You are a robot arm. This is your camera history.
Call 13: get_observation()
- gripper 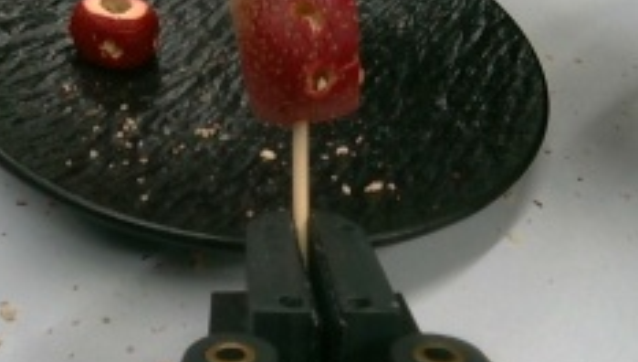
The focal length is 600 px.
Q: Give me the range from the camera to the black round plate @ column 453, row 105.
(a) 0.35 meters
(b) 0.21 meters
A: b
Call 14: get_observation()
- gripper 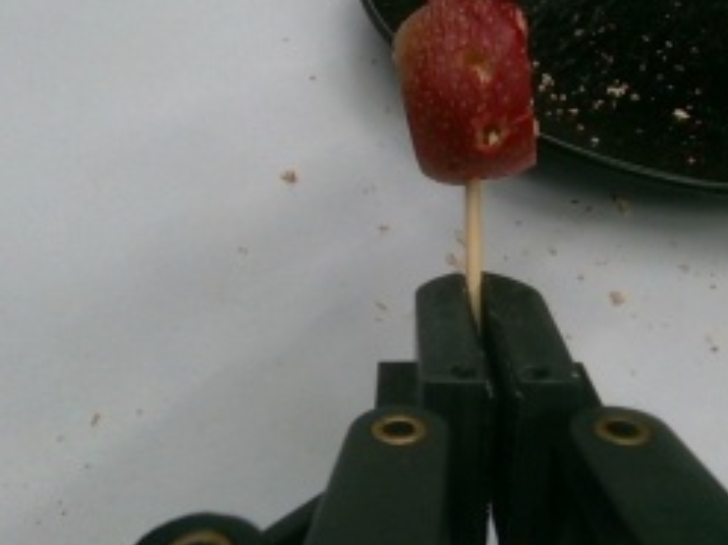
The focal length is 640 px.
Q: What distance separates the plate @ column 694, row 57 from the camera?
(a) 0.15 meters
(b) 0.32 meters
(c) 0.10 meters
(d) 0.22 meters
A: d
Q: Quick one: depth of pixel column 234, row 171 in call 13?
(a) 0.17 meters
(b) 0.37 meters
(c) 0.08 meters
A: a
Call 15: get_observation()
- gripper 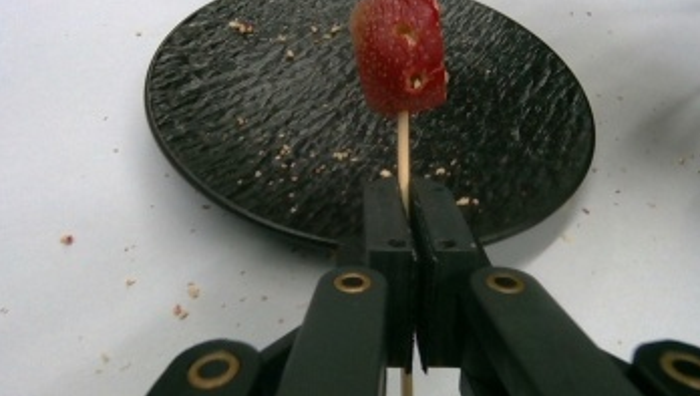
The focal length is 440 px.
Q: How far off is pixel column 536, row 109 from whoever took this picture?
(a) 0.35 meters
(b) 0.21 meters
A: b
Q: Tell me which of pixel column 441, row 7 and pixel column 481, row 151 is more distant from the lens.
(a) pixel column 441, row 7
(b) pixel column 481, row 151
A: a
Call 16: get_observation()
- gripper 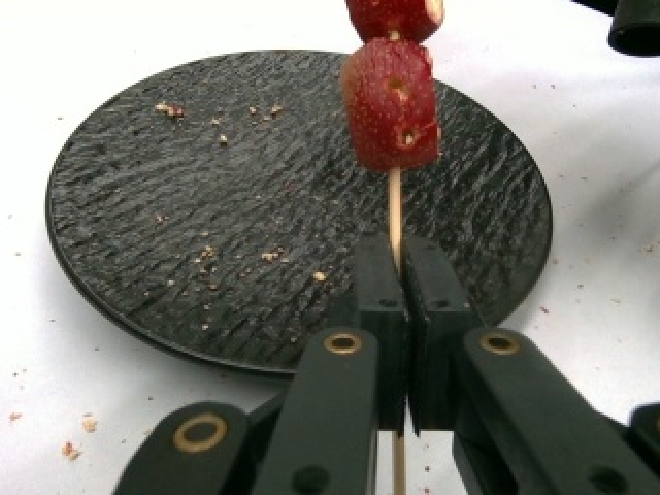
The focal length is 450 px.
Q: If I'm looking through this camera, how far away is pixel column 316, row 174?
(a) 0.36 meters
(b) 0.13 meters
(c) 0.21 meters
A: c
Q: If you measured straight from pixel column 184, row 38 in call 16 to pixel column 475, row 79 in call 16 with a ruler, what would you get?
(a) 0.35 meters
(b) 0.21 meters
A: b
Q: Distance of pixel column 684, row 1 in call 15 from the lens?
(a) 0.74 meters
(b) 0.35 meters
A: b
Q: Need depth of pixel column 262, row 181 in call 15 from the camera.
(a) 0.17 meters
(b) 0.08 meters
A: a
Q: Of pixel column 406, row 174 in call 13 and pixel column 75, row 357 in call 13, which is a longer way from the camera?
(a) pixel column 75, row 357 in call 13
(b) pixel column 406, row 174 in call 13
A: b
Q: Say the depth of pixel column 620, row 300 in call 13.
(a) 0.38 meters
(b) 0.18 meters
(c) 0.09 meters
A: b
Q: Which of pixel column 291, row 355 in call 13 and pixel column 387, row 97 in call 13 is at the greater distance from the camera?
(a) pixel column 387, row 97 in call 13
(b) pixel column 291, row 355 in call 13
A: a
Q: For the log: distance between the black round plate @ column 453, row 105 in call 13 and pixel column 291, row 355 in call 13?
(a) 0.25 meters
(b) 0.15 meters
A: b
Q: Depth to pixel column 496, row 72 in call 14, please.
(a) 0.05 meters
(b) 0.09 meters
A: b
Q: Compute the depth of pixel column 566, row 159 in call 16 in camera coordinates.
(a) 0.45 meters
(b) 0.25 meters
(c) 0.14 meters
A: b
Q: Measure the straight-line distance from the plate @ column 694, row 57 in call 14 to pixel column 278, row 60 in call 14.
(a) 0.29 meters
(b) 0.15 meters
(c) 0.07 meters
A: b
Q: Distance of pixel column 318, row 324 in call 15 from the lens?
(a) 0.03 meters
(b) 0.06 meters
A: b
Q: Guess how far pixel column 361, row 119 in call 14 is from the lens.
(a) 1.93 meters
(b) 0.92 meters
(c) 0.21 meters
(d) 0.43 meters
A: c
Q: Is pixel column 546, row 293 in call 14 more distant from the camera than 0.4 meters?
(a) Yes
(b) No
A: b
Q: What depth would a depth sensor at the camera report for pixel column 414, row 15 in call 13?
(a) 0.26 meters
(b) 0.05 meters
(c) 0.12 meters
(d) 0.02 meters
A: a
